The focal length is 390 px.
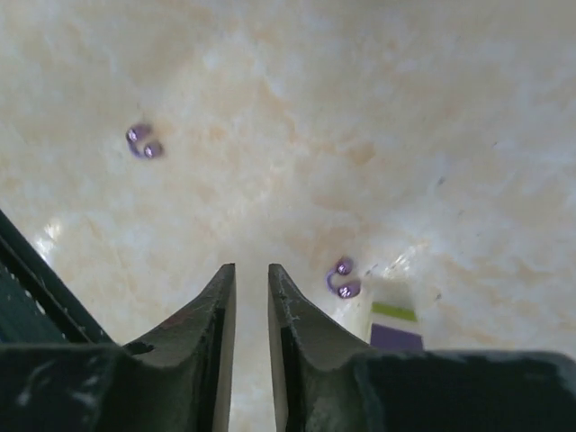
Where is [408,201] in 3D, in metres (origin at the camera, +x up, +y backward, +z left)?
(0.011, -0.285, -0.086)

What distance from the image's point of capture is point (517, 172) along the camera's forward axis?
0.269m

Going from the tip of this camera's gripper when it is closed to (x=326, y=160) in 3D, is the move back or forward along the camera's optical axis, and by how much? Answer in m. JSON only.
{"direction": "forward", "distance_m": 0.144}

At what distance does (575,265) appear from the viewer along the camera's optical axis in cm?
27.1

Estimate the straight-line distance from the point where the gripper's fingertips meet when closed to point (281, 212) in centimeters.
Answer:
15.8

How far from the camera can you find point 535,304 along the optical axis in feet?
0.915

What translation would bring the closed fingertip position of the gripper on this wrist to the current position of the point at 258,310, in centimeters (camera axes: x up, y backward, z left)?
(-5.7, -17.2, 1.1)

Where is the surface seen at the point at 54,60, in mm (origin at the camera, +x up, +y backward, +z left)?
(135, -323, 203)

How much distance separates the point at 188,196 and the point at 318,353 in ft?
0.870

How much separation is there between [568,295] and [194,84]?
0.309 meters

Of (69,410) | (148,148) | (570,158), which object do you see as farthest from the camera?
(148,148)

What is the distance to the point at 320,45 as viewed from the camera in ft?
0.921

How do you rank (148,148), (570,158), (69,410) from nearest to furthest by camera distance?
(69,410) < (570,158) < (148,148)

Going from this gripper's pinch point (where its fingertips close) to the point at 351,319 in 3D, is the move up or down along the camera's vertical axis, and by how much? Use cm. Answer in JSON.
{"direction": "down", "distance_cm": 5.9}

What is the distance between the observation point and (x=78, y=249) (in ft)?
1.134

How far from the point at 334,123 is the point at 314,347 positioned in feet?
0.769

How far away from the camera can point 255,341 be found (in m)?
0.324

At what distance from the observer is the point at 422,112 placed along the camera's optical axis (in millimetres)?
275

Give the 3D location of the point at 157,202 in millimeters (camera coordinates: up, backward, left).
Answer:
(12, -323, 111)

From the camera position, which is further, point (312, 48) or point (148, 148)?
point (148, 148)

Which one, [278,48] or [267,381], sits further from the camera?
[267,381]

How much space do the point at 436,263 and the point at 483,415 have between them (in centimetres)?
27.3

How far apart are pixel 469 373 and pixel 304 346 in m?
0.044

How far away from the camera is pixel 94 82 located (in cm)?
31.9

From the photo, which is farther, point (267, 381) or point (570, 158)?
point (267, 381)

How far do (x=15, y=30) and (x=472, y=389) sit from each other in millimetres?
428

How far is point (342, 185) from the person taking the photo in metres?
0.292
